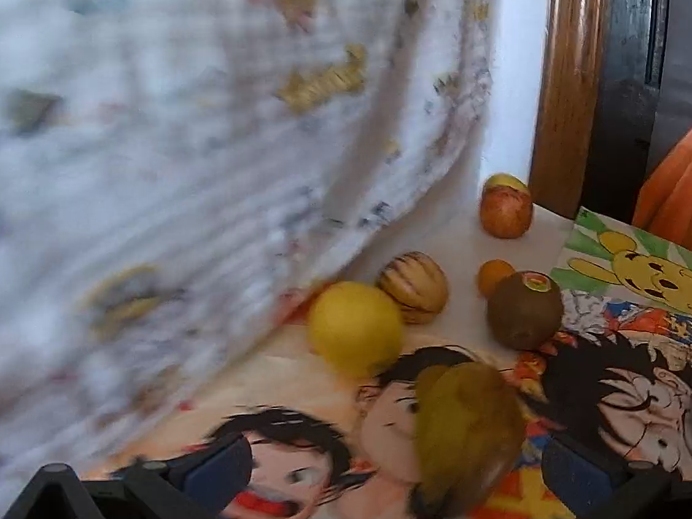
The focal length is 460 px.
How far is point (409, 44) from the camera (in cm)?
29.3
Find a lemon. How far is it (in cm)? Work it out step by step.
Pixel: (356, 327)
Endpoints: (321, 292), (390, 364)
Size in the image = sqrt((390 - 321)^2 + (364 - 292)^2) = 100 px
Physical size: about 5.7 cm
Depth = focal length * physical size / size in the image = 460 * 5.7 / 100 = 26.2 cm
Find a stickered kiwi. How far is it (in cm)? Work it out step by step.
Pixel: (525, 309)
Endpoints: (524, 271), (524, 351)
Size in the image = 351 - 271 = 80 px
Physical size: about 5.5 cm
Depth = focal length * physical size / size in the image = 460 * 5.5 / 80 = 31.6 cm
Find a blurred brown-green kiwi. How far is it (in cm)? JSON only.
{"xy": [469, 435], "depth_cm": 18.2}
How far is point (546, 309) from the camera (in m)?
0.294
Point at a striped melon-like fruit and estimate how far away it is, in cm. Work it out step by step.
Pixel: (414, 284)
Endpoints: (393, 258), (439, 314)
Size in the image = sqrt((439 - 393)^2 + (314 - 258)^2) = 72 px
Physical size: about 5.1 cm
Depth = focal length * physical size / size in the image = 460 * 5.1 / 72 = 32.6 cm
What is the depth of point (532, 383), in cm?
28.0
